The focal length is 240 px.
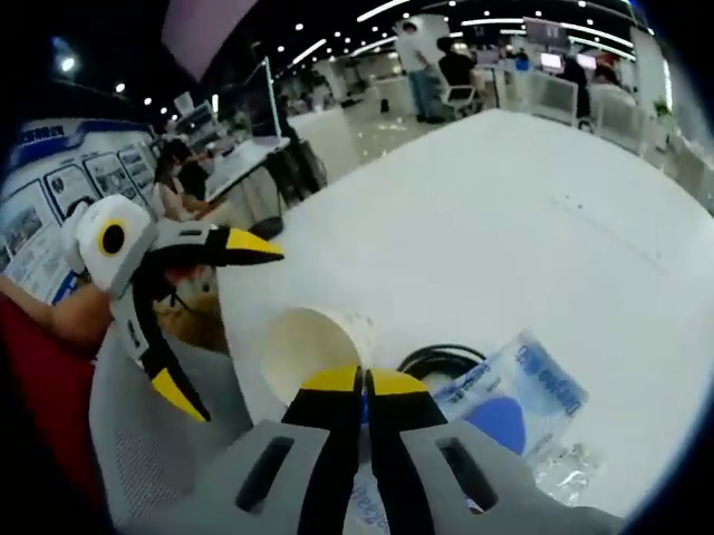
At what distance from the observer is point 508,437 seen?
121 mm

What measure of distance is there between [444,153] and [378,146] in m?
2.663

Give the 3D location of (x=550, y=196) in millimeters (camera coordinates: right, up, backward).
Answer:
(346, 122, -319)

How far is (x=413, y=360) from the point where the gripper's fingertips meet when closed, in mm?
111

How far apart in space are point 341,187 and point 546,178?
1.548ft

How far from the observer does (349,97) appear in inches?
171.48

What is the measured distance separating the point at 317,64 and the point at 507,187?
5.463 metres

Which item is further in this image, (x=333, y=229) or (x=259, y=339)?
(x=333, y=229)

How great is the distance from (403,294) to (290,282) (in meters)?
0.187

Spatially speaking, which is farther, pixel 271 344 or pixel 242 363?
pixel 242 363

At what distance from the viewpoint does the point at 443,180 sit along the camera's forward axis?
17.62 inches

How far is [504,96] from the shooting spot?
2394 mm

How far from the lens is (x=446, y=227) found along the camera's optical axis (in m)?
0.349

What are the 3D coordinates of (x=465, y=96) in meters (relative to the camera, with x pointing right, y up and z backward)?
(1.209, 1.945, -2.055)

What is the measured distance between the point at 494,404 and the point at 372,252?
270 mm

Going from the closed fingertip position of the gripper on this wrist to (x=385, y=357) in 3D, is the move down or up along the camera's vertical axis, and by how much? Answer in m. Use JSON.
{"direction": "down", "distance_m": 0.047}

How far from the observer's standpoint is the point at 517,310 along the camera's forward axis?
223mm

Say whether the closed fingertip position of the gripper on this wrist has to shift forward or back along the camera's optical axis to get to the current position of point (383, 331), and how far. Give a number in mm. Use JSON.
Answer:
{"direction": "forward", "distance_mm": 137}

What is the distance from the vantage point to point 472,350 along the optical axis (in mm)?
190

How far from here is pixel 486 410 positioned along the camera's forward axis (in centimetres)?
14.0

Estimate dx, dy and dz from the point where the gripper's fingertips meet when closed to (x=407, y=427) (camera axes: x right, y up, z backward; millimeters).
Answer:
(3, 3, 66)

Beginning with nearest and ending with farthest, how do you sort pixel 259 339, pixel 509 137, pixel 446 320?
pixel 446 320
pixel 259 339
pixel 509 137

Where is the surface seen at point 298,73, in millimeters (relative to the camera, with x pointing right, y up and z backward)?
(-1351, 4063, -3705)

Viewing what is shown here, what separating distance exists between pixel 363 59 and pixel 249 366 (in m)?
5.539

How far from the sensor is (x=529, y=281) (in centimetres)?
24.0

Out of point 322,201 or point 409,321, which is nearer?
point 409,321

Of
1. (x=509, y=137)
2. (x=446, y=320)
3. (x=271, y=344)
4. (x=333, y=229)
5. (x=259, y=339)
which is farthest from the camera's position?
(x=509, y=137)
